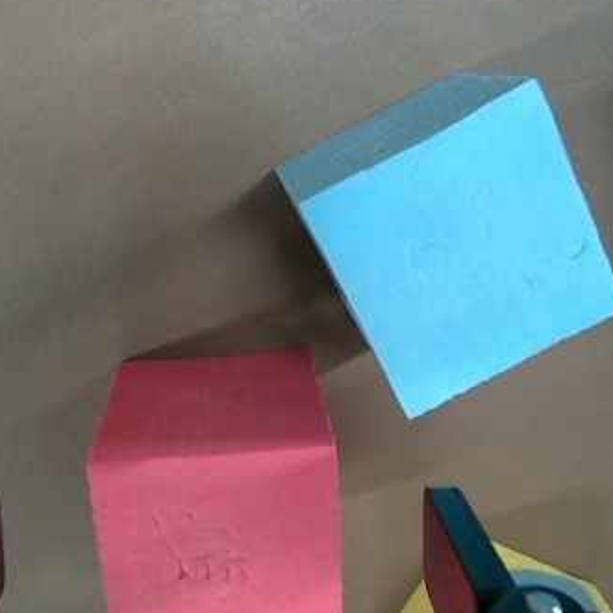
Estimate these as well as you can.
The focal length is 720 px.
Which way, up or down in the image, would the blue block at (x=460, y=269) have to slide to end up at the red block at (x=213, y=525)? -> down
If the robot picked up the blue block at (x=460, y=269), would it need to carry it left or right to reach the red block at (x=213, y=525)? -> left
